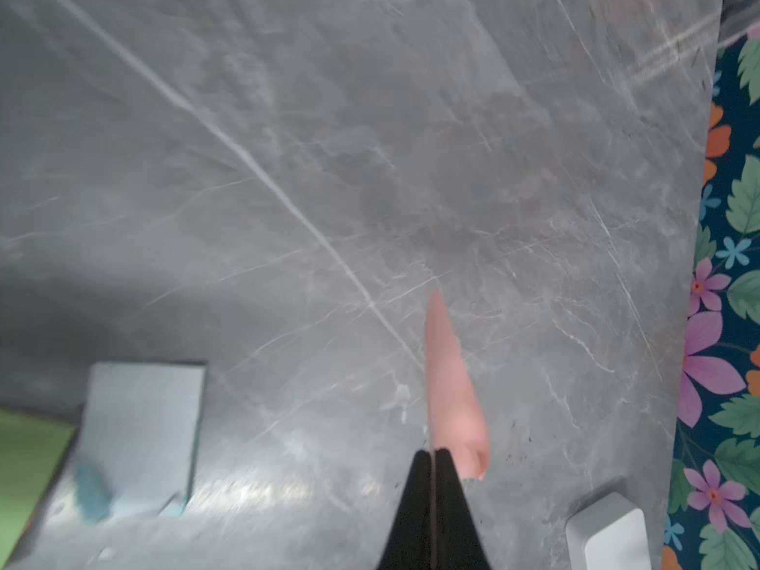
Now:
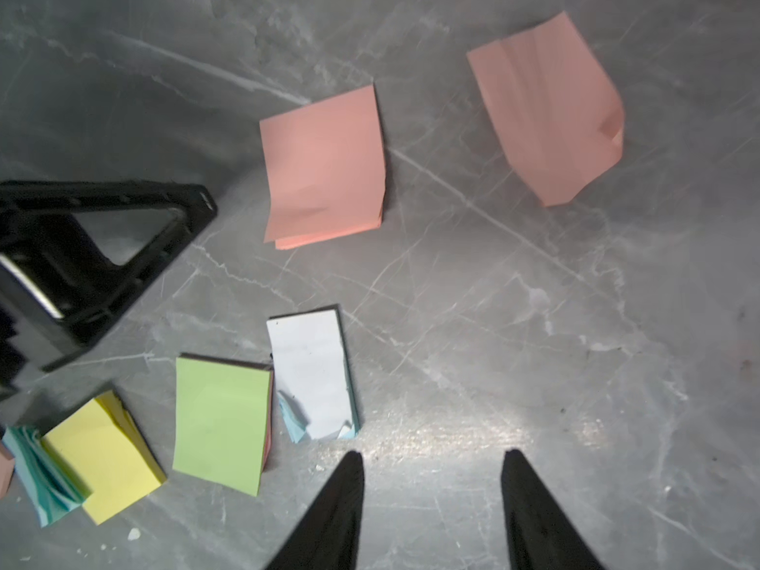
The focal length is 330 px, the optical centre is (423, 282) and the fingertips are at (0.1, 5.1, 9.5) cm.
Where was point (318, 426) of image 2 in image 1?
[129, 501]
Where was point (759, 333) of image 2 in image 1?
[519, 437]
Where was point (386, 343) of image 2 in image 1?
[253, 411]
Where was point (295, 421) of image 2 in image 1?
[95, 494]
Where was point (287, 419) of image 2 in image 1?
[76, 492]
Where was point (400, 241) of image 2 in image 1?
[300, 316]
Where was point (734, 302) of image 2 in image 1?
[511, 417]
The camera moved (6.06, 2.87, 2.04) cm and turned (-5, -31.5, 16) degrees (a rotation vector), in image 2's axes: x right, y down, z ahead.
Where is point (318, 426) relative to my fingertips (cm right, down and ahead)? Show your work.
In image 1: (129, 501)
Lens distortion: small
Without the rotation = (129, 501) rotated by (5, 31.5, -16) degrees = (414, 455)
Parallax in x = 414 - 318 = 96 px
Pixels from centre = 414 - 423 = -9 px
Depth = (focal length * move right - pixels from centre * move ahead) / parallax = (330 * 6.06 - (-9) * 2.04) / 96 = (1999.8 - (-18.36)) / 96 = 2018.16 / 96 = 21.0 cm
Right of the camera ~ -6.7 cm
Down from the camera ~ 8.7 cm
From the fingertips = (right, down, depth) - fingertips = (-6.7, 8.7, 21.0) - (0.1, 5.1, 9.5) = (-6.8, 3.6, 11.5) cm
Between the fingers? no
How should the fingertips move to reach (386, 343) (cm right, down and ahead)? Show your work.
In image 1: (253, 411)
Lens distortion: small
Without the rotation = (253, 411) rotated by (5, 31.5, -16) degrees = (480, 382)
Parallax in x = 480 - 386 = 94 px
Pixels from centre = 480 - 423 = 57 px
Depth = (focal length * move right - pixels from centre * move ahead) / parallax = (330 * 6.06 - 57 * 2.04) / 94 = (1999.8 - 116.28) / 94 = 1883.52 / 94 = 20.0 cm
Right of the camera ~ -2.2 cm
Down from the camera ~ 3.5 cm
From the fingertips = (right, down, depth) - fingertips = (-2.2, 3.5, 20.0) - (0.1, 5.1, 9.5) = (-2.3, -1.6, 10.5) cm
Between the fingers? no
